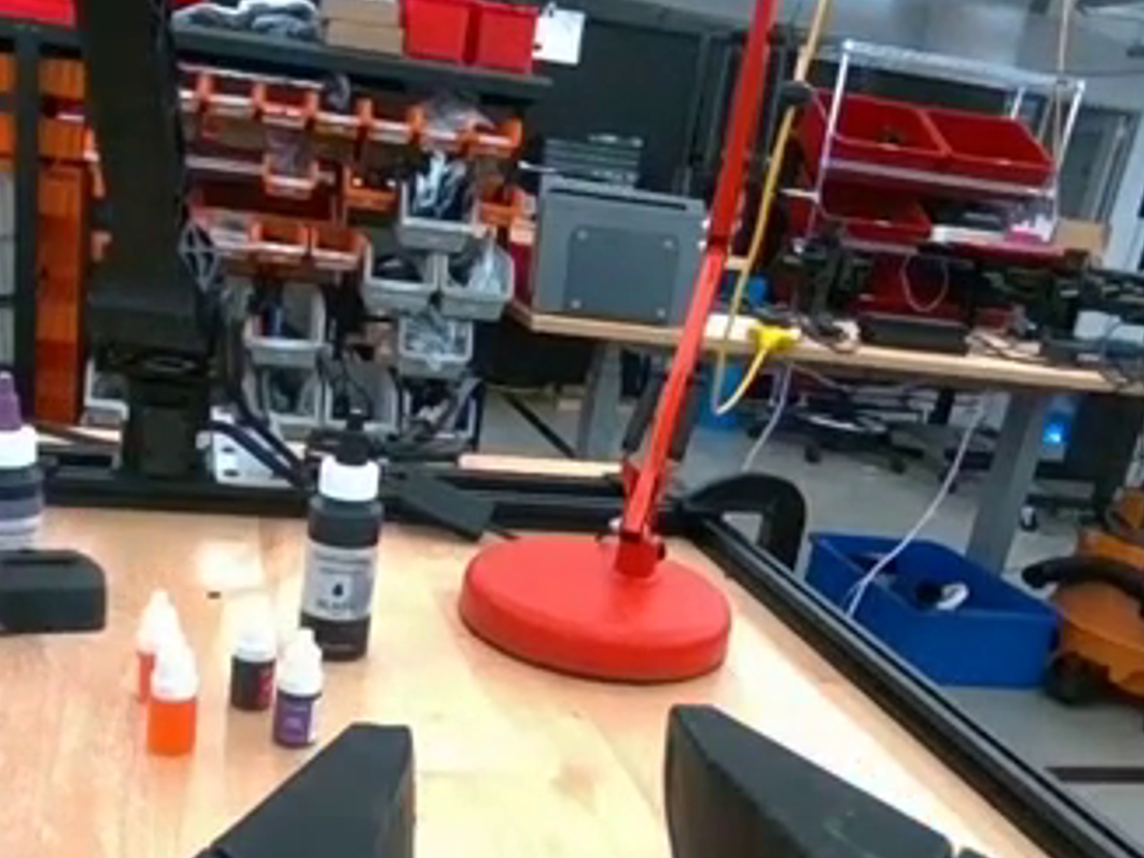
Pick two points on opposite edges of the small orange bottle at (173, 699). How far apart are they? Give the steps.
True size: about 4.7 cm
Edges: (173, 635), (173, 754)
Size in pixels = 754 - 635 = 119 px
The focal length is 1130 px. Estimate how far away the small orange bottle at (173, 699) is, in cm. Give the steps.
Distance from the camera = focal length * true size / size in pixels = 1130 * 4.7 / 119 = 44.6 cm
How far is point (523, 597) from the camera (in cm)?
58.3
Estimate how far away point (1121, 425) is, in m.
3.424
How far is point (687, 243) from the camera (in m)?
2.410
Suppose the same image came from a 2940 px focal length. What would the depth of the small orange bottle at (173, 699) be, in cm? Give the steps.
Distance from the camera = focal length * true size / size in pixels = 2940 * 4.7 / 119 = 116.1 cm
